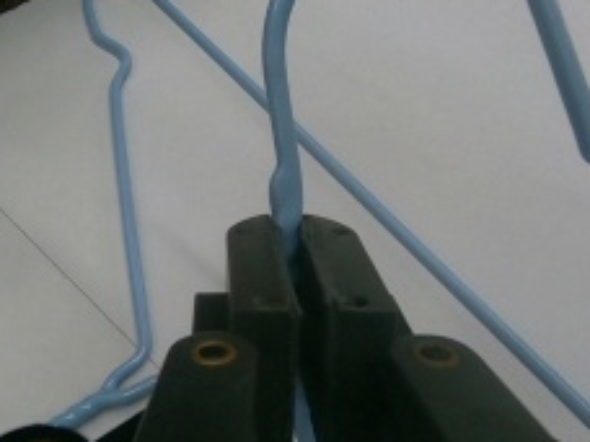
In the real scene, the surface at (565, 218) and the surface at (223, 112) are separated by 14 centimeters, point to point.
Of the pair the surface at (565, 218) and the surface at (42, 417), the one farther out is the surface at (565, 218).
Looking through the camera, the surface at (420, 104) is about 25 centimeters away.
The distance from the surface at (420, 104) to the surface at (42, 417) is 19 centimeters.
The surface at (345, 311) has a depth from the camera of 8 centimeters.
